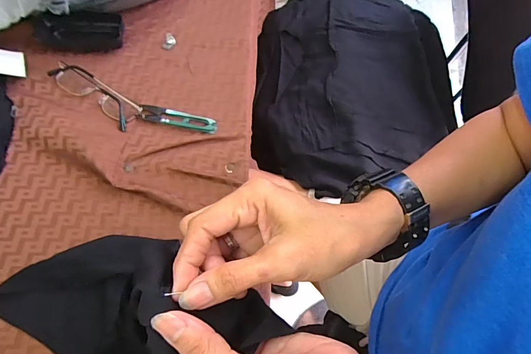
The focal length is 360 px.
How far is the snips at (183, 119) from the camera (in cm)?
45.9
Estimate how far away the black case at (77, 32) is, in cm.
49.6
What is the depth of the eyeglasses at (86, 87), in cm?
46.0
